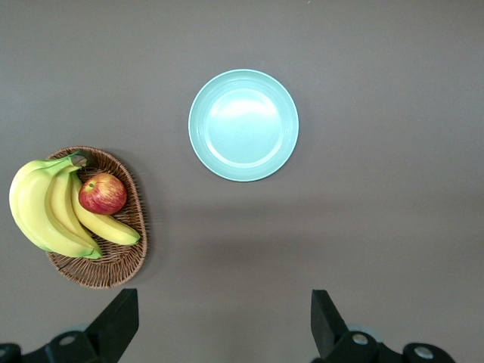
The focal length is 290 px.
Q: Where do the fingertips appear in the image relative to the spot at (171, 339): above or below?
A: above
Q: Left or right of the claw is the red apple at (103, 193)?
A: left
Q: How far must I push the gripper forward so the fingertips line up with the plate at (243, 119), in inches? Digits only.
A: 15.4
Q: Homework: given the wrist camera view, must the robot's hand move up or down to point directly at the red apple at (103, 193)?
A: up
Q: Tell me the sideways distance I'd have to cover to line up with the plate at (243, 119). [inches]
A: right by 0.3
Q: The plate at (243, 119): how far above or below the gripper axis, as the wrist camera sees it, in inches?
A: up by 5.9
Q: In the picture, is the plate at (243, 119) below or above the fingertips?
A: above
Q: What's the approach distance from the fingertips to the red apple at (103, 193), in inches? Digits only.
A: 13.3
